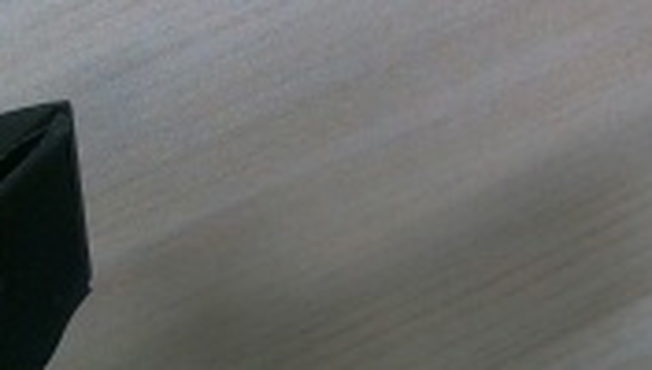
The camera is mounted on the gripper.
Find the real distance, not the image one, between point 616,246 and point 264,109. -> About 0.059m.
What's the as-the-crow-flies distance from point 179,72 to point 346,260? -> About 0.039m.
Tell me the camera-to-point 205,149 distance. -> About 0.127m.
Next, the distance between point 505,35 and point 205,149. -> About 0.051m.
